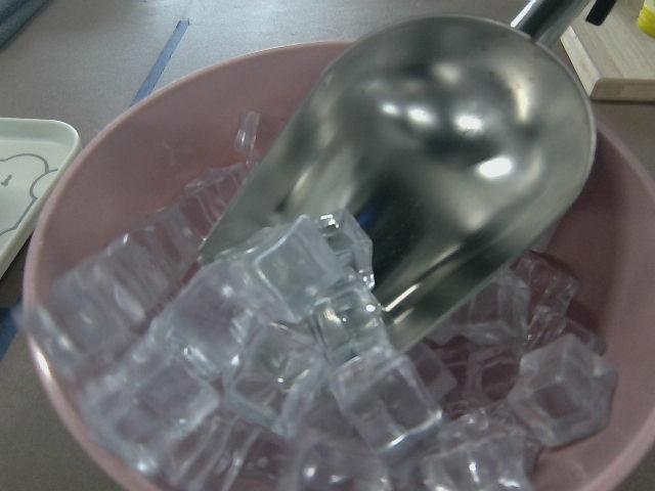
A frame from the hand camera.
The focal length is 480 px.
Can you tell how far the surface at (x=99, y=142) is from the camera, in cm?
18
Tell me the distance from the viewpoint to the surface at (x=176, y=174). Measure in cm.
21
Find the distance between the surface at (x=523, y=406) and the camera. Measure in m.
0.14
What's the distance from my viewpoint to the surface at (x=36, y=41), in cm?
43
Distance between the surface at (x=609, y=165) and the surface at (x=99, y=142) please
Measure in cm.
19
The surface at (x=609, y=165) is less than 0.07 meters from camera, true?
no
